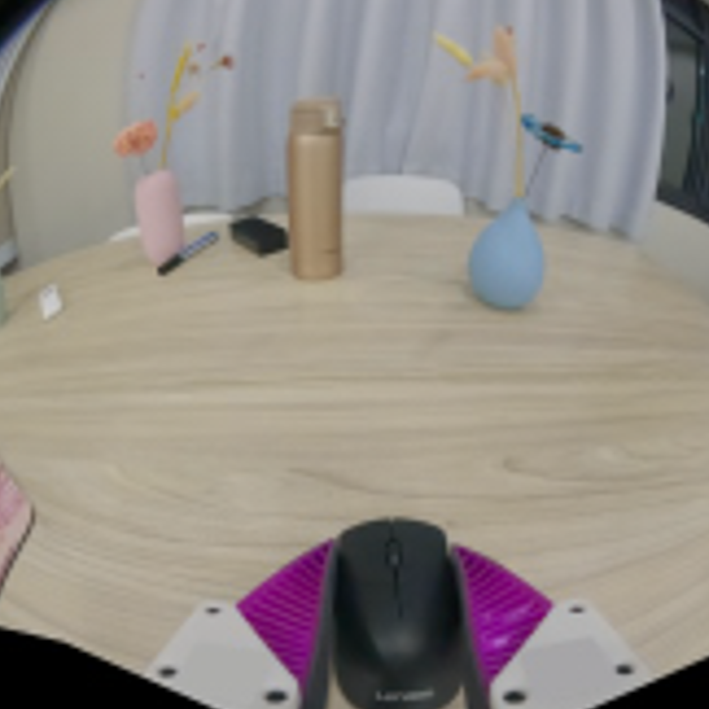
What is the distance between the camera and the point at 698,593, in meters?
0.133 meters.
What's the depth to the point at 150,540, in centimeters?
18.8 centimeters.
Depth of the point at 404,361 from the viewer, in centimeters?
33.0 centimeters.
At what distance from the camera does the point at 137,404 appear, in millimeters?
284 millimeters.
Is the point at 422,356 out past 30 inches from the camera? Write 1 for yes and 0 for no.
0
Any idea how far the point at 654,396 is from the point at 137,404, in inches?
19.1 inches.
